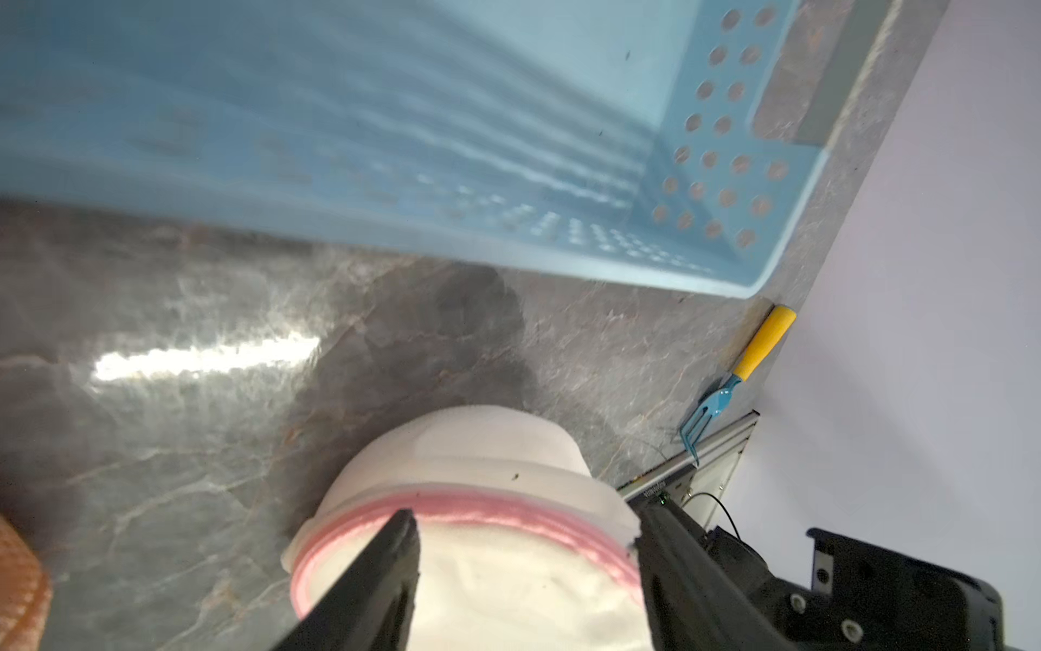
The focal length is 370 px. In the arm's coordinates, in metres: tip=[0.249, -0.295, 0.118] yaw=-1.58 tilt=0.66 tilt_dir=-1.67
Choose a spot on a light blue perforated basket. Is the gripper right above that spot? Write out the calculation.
Light blue perforated basket: at (533, 134)
Going straight down, the gripper lands at: (387, 347)
Gap right in the picture: about 0.078 m
Gap up in the picture: about 0.078 m
Picture right, in the arm's axes = (cos(yaw), sin(yaw)) = (cos(-1.58), sin(-1.58)) = (-0.009, -1.000)
Picture up, in the arm's axes = (-sin(yaw), cos(yaw)) = (1.000, -0.009)
Move = gap right * picture right + gap up * picture up = 0.078 * (-0.009, -1.000) + 0.078 * (1.000, -0.009) = (0.077, -0.079) m
Target = tip + move = (0.249, -0.295) + (0.077, -0.079) = (0.326, -0.374) m
Length of the move = sqrt(0.077^2 + (-0.079)^2) = 0.110 m
Lined up (within 0.02 m)? 0.110 >= 0.02, so no
